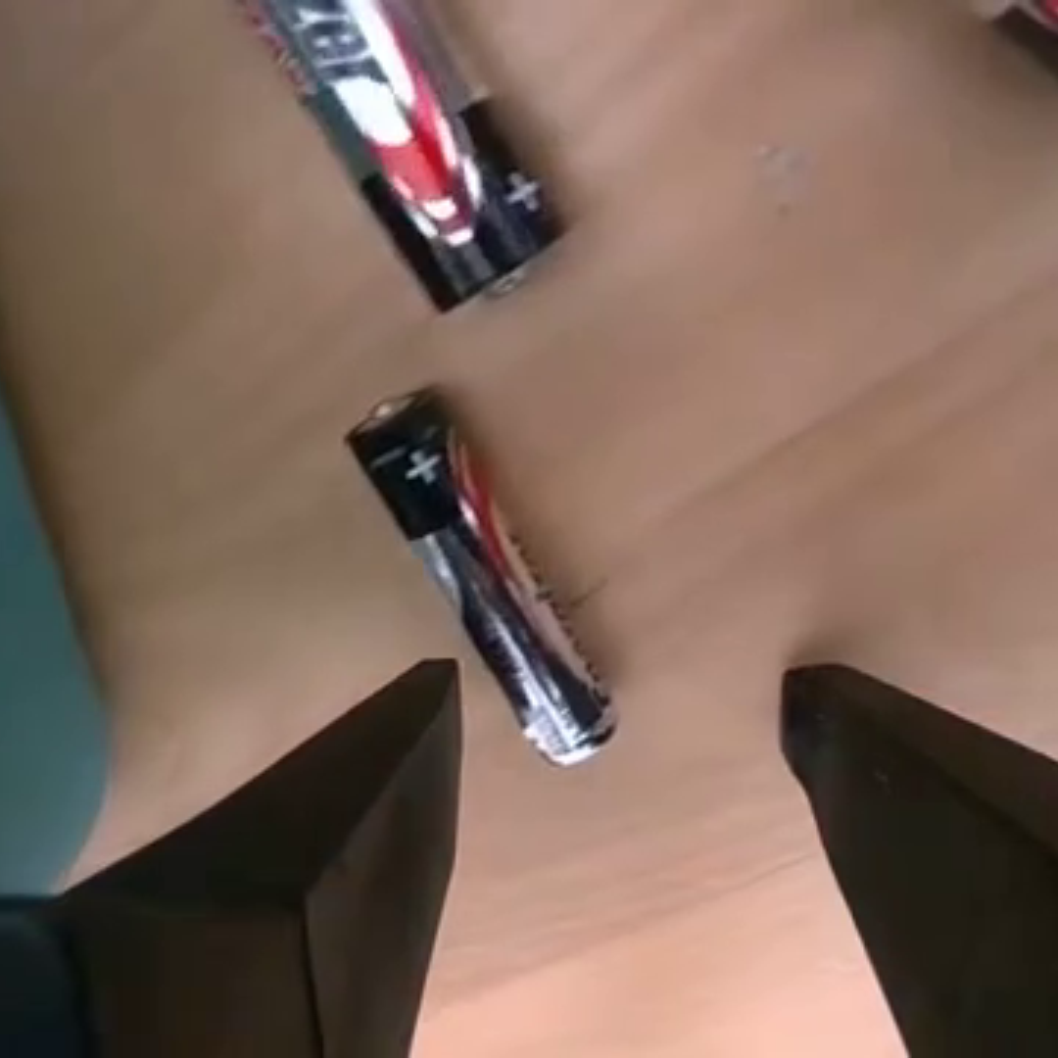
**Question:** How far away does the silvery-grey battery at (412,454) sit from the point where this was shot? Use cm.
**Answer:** 9.3 cm

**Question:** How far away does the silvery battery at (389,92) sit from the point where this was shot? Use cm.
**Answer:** 7.5 cm

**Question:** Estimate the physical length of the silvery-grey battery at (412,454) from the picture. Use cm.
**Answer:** 4.3 cm

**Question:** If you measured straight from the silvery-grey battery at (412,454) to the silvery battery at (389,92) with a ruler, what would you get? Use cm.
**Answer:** 3.3 cm

